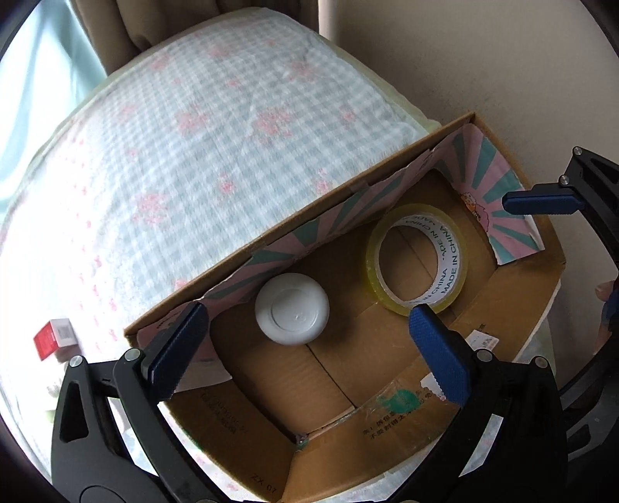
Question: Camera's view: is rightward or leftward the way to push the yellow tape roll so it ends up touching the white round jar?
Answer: leftward

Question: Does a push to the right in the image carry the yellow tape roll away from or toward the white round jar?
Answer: away from

